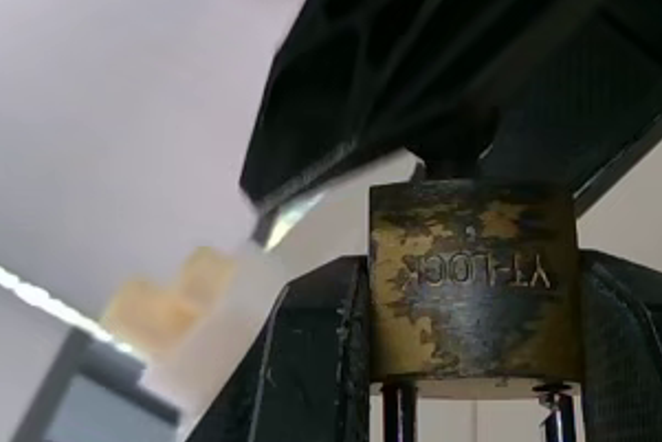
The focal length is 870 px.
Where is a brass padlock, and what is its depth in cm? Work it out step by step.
Location: (471, 260)
Opposite edges: (385, 405), (572, 405)
Size in the image = 572 − 385 = 187 px
True size ≈ 2.0 cm
Distance = focal length × true size / size in the image = 870 × 2.0 / 187 = 9.3 cm
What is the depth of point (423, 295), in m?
0.094
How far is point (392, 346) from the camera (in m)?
0.093
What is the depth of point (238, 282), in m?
0.654
